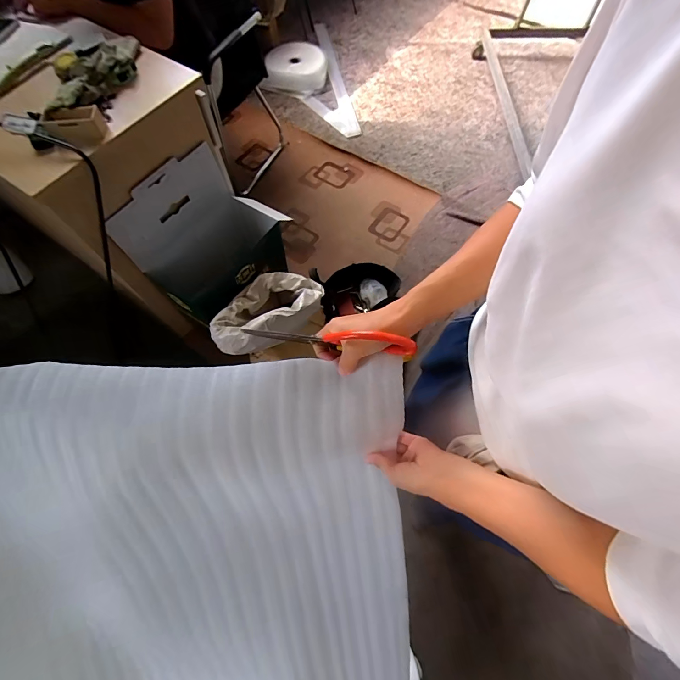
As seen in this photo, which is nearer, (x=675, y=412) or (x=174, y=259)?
(x=675, y=412)

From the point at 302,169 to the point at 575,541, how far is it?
190.0 cm

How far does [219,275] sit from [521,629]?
1483 mm

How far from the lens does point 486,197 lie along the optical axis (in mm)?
1677

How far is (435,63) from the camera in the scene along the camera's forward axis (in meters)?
2.240

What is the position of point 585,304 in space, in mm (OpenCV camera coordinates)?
(135, -19, 189)

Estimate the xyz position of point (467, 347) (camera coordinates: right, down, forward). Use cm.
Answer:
(15.2, 0.9, 41.2)

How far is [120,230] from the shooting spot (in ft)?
2.947

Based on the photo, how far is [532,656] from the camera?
1.023 m

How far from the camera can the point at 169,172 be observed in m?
0.923

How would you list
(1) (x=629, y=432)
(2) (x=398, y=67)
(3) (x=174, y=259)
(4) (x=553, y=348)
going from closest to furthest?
1. (1) (x=629, y=432)
2. (4) (x=553, y=348)
3. (3) (x=174, y=259)
4. (2) (x=398, y=67)

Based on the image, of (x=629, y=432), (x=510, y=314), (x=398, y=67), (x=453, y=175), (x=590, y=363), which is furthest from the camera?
(x=398, y=67)

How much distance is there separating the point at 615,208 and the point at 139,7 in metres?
1.394

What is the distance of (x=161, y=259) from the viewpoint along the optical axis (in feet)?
3.434

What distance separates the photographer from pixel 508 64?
2.148 metres

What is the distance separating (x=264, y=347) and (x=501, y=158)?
1634mm

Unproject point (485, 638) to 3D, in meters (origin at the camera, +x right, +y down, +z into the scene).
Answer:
(0.430, 0.882, 1.019)

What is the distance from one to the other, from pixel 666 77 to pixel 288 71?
2.493 metres

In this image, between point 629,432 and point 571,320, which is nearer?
point 629,432

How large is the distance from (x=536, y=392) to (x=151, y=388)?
0.438 meters

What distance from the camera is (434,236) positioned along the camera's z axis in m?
1.586

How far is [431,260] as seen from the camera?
153.3 cm

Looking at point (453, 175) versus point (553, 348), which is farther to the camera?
point (453, 175)
